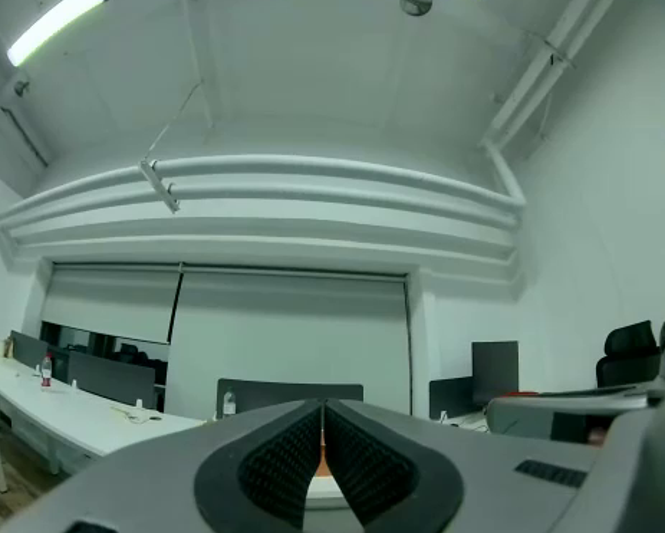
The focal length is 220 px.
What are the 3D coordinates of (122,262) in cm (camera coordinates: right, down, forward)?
(-183.8, -8.9, 144.9)

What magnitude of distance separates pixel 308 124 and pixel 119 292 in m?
2.316

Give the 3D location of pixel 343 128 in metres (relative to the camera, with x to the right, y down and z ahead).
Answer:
(0.124, -1.360, 1.987)

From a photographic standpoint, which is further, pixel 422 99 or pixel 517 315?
pixel 422 99

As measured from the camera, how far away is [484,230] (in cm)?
161.0

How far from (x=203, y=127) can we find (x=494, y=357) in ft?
10.221

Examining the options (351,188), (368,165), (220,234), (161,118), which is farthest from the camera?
(161,118)

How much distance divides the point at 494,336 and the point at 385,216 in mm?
1237

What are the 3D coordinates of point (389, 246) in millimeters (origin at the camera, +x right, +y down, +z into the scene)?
(419, -150, 1576)

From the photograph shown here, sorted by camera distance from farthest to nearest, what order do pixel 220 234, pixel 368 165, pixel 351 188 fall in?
pixel 220 234, pixel 351 188, pixel 368 165

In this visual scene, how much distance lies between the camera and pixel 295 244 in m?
1.468

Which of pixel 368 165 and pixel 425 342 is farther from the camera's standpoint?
pixel 425 342

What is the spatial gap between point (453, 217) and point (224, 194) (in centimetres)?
143.0

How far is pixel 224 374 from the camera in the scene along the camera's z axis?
1.242 metres

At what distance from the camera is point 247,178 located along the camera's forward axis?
4.791ft

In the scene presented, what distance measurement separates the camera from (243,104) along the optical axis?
5.875 ft

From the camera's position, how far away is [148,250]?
1.344 m

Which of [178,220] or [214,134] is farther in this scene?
[214,134]

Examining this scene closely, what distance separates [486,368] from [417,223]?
41.24 inches

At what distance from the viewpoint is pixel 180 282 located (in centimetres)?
148.0

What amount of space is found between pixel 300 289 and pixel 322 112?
1713 millimetres

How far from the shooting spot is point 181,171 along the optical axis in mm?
995

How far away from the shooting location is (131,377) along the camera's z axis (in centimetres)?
90.6
